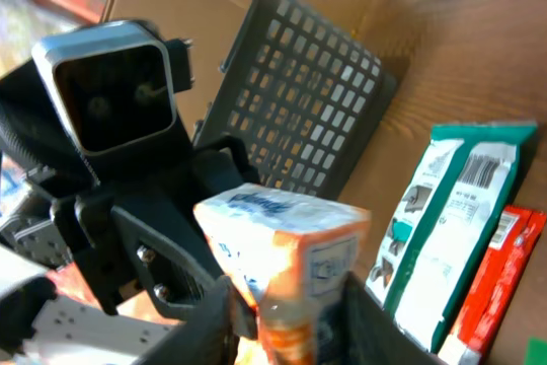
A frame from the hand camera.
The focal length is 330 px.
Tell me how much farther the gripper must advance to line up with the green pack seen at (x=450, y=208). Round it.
9 in
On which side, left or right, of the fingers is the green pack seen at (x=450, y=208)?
right
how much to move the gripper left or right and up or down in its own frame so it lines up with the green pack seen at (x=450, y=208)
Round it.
right by 7 in / down by 4 in
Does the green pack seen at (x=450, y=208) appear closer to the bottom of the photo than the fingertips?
no
